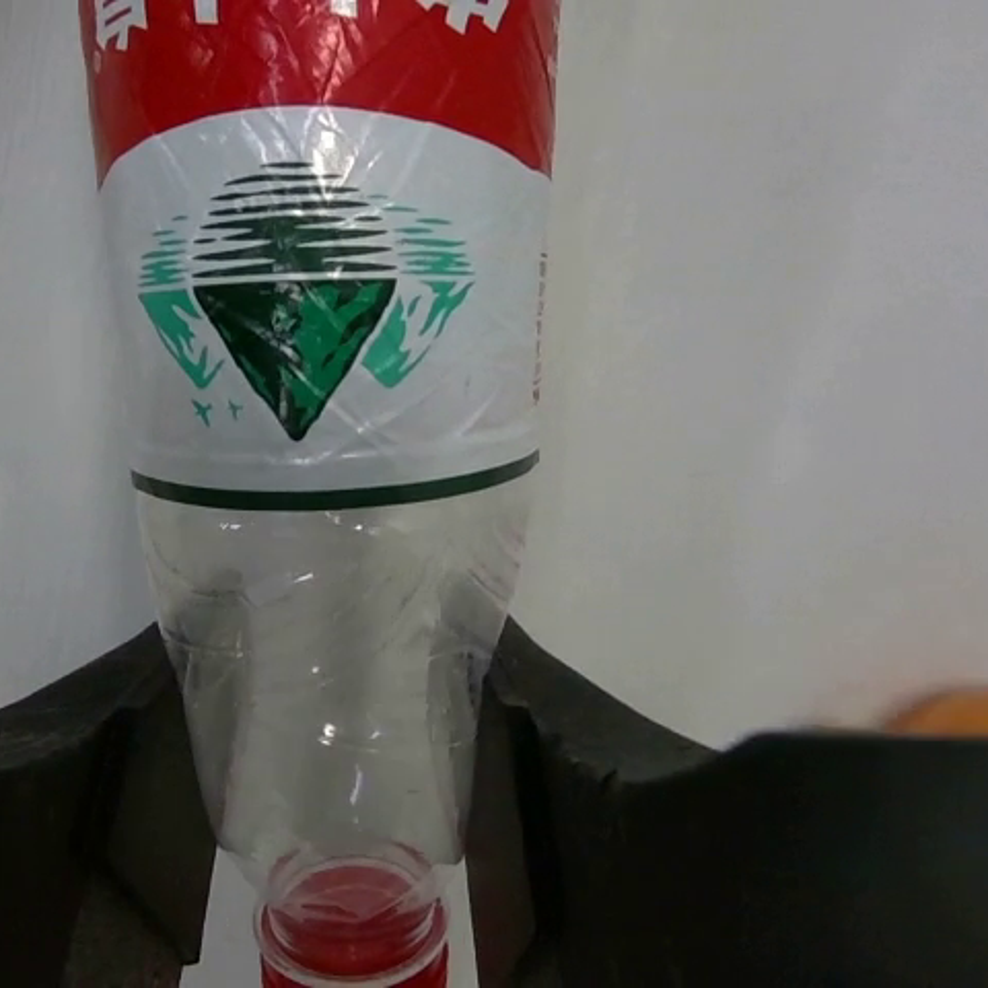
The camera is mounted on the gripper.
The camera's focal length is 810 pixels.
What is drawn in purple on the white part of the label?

Nothing; the drawing there is green.

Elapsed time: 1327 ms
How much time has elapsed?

1327 ms

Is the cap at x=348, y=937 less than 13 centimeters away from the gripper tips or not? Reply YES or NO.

YES.

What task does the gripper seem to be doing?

It seems to be grasping or picking up a plastic container by its narrow end.

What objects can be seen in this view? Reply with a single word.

Bottle

